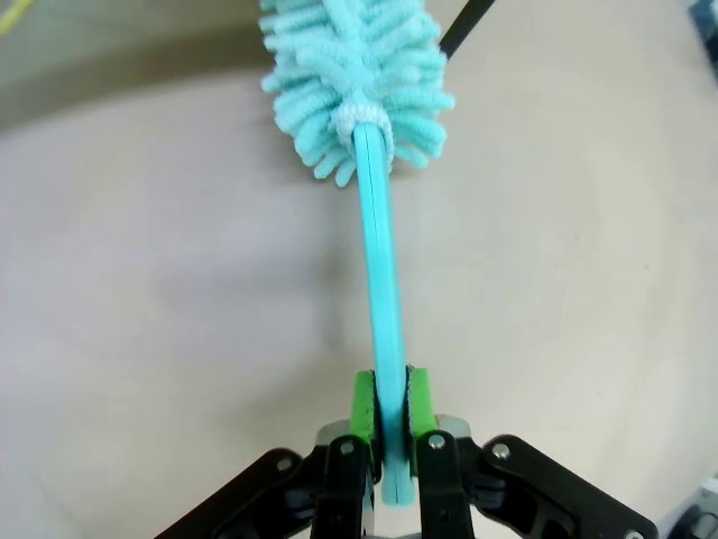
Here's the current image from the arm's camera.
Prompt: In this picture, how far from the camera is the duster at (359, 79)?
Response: Estimated at 13.3 centimeters.

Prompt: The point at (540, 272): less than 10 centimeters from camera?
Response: No

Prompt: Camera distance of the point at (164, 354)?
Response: Close to 19.3 centimeters.

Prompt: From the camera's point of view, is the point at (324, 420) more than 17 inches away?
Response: No

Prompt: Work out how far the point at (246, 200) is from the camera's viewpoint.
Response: Roughly 20.3 centimeters.

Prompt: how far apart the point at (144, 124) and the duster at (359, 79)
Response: It's about 13.3 centimeters.

